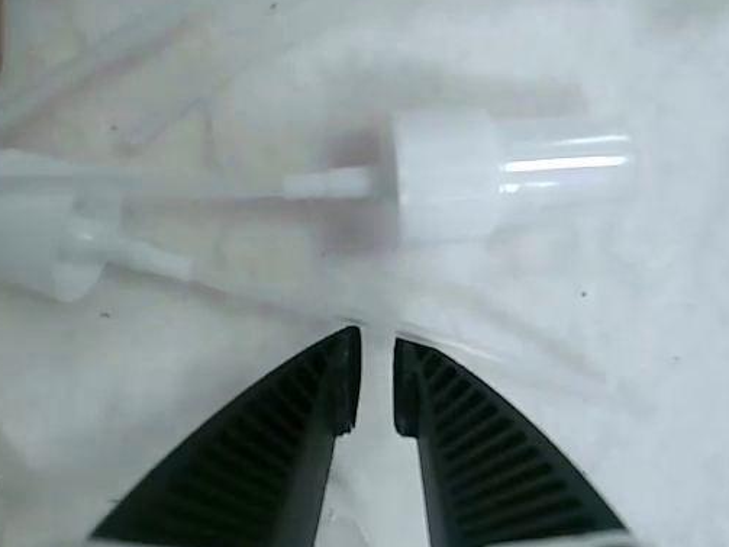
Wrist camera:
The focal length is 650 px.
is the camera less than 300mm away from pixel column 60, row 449 Yes
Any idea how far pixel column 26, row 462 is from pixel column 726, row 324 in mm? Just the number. 172
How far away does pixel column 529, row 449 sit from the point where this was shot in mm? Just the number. 101
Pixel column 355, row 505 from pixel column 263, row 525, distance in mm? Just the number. 81
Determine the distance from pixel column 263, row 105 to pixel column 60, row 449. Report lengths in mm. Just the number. 92
